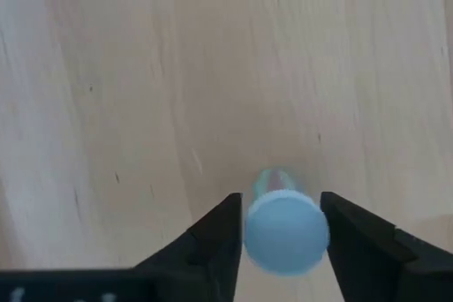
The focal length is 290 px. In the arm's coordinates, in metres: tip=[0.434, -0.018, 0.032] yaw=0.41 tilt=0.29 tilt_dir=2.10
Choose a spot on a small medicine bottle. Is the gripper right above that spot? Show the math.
Small medicine bottle: pixel (284, 231)
Where the gripper would land: (286, 206)
Offset right in the picture ≈ -0.003 m
Offset up in the picture ≈ -0.001 m
Picture right, in the arm's axes = (cos(yaw), sin(yaw)) = (cos(0.41), sin(0.41)) = (0.917, 0.399)
Picture up, in the arm's axes = (-sin(yaw), cos(yaw)) = (-0.399, 0.917)
Move = offset right · picture right + offset up · picture up = -0.003 · (0.917, 0.399) + (-0.001) · (-0.399, 0.917) = (-0.002, -0.002) m
Goal = tip + move = (0.434, -0.018) + (-0.002, -0.002) = (0.432, -0.020) m
Distance to move = √((-0.002)² + (-0.002)²) = 0.003 m
Lined up (within 0.02 m)? 0.003 < 0.02, so yes
